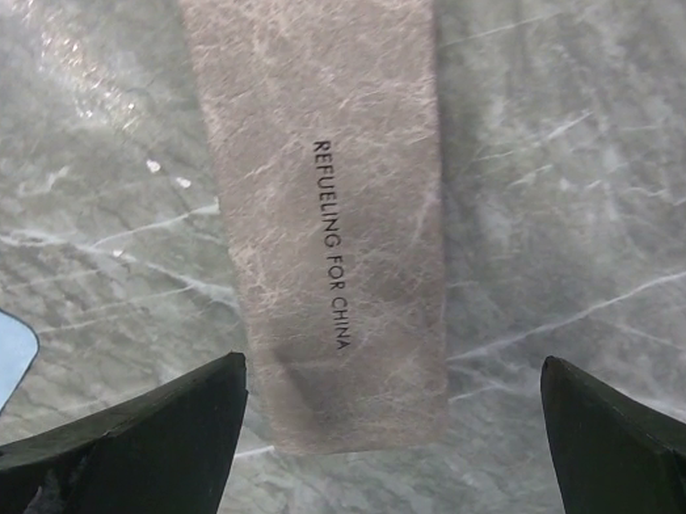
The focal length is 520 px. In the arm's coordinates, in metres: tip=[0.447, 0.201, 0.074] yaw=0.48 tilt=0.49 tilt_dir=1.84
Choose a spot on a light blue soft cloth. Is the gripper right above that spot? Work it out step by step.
Light blue soft cloth: pixel (8, 340)
Where the gripper would land: (386, 333)
Error right in the picture ≈ -0.142 m
Error up in the picture ≈ -0.013 m
Picture right, in the arm's axes = (cos(yaw), sin(yaw)) = (cos(0.48), sin(0.48)) = (0.887, 0.462)
Picture up, in the arm's axes = (-sin(yaw), cos(yaw)) = (-0.462, 0.887)
Move = error right × picture right + error up × picture up = -0.142 × (0.887, 0.462) + (-0.013) × (-0.462, 0.887) = (-0.120, -0.077) m
Goal = tip + move = (0.447, 0.201) + (-0.120, -0.077) = (0.327, 0.124) m
Distance to move = √((-0.120)² + (-0.077)²) = 0.143 m
Lined up (within 0.02 m)? 0.143 ≥ 0.02, so no
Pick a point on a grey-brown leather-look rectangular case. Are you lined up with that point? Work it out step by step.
Grey-brown leather-look rectangular case: pixel (316, 80)
Where the gripper would land: (386, 333)
Error right in the picture ≈ -0.017 m
Error up in the picture ≈ 0.076 m
Picture right, in the arm's axes = (cos(yaw), sin(yaw)) = (cos(0.48), sin(0.48)) = (0.887, 0.462)
Picture up, in the arm's axes = (-sin(yaw), cos(yaw)) = (-0.462, 0.887)
Move = error right × picture right + error up × picture up = -0.017 × (0.887, 0.462) + 0.076 × (-0.462, 0.887) = (-0.050, 0.060) m
Goal = tip + move = (0.447, 0.201) + (-0.050, 0.060) = (0.397, 0.261) m
Distance to move = √((-0.050)² + 0.060²) = 0.078 m
Lined up (within 0.02 m)? 0.078 ≥ 0.02, so no
